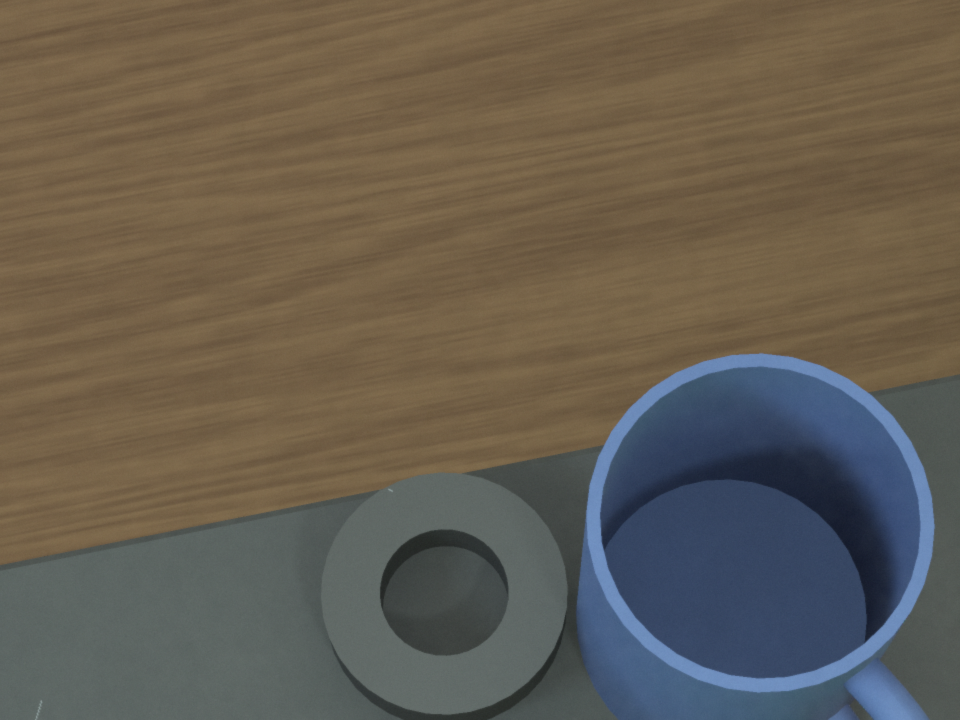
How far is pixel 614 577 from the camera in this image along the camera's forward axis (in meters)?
0.751

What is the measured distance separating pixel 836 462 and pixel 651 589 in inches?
2.71

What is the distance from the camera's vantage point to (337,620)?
0.733m

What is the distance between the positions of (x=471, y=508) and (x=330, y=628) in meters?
0.046

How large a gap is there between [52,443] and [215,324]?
0.108m

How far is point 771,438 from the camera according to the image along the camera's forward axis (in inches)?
28.13

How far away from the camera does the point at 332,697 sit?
747 mm

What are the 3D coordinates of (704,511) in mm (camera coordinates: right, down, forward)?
(57, 39, 755)

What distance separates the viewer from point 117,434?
1575mm

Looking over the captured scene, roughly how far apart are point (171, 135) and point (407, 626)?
0.905 metres

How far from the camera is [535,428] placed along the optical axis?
1574 millimetres

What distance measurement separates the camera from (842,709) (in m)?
0.714

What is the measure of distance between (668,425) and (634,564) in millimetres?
74

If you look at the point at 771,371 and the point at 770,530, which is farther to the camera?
the point at 770,530

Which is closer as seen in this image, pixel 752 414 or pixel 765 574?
pixel 752 414

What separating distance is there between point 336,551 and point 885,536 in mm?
137

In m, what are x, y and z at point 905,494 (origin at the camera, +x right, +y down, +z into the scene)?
(0.095, 0.030, 0.664)

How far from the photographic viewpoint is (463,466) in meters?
1.568

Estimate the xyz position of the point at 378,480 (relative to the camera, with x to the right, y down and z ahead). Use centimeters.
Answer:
(-5.4, 6.4, 156.7)

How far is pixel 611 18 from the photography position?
1.640 metres
